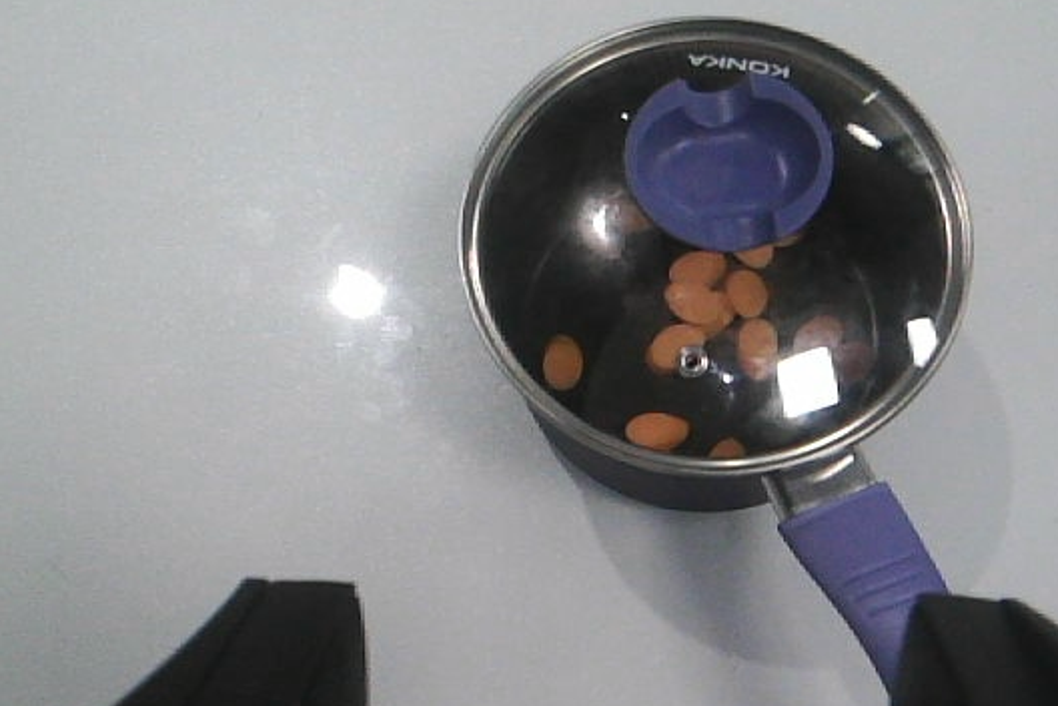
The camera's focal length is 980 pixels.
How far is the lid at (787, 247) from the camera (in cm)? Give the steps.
Actual size ≈ 16.9 cm
Edges: (463, 247), (968, 247)
Apparent size = 968 - 463 = 505 px
Distance from the camera = focal length · actual size / apparent size = 980 · 16.9 / 505 = 32.8 cm
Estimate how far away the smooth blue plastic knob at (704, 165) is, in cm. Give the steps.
Actual size ≈ 5.9 cm
Edges: (628, 172), (834, 155)
Apparent size = √((834 - 628)² + (172 - 155)²) = 207 px
Distance from the camera = focal length · actual size / apparent size = 980 · 5.9 / 207 = 27.9 cm
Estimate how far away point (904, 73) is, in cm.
45.2
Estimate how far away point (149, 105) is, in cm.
45.4
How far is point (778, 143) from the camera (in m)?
0.291
